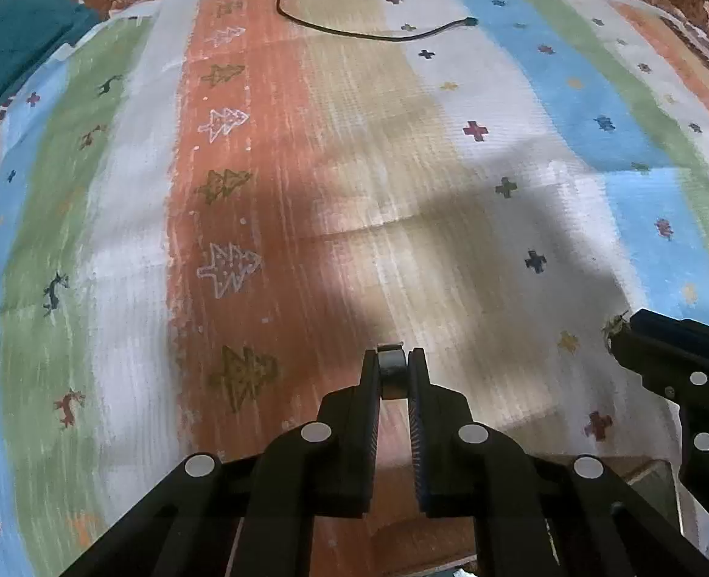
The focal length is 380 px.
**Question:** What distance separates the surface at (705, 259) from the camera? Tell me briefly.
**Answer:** 21.7 centimeters from the camera.

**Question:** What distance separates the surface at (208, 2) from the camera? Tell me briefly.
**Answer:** 34.2 centimeters from the camera.

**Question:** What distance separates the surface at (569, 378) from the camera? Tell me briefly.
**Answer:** 19.3 centimeters from the camera.

